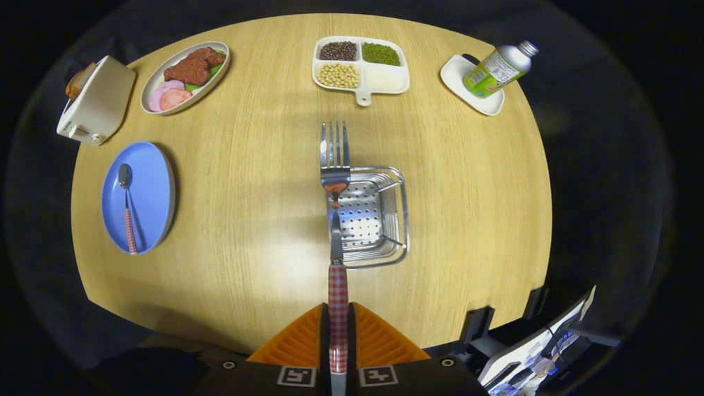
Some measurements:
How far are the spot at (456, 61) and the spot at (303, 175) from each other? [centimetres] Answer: About 39.8cm.
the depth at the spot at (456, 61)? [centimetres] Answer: About 34.5cm.
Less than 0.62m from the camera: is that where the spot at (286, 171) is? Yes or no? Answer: Yes.
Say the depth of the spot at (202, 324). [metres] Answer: About 0.263m.
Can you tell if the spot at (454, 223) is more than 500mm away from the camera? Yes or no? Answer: No.
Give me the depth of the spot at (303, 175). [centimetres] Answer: About 29.8cm.
